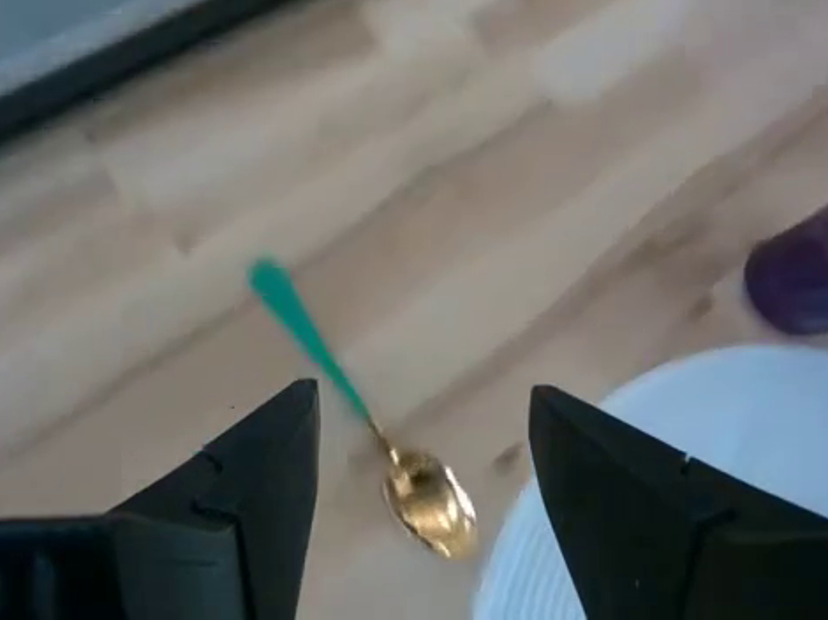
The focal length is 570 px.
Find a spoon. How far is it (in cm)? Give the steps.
Pixel: (342, 386)
Edges: (249, 275), (469, 550)
Size in pixels = √((469 − 249)² + (550 − 275)²) = 352 px
Actual size ≈ 17.5 cm
Distance from the camera = focal length × actual size / size in pixels = 570 × 17.5 / 352 = 28.3 cm
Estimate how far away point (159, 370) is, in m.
0.278
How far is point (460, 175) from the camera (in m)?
0.322
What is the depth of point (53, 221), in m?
0.288
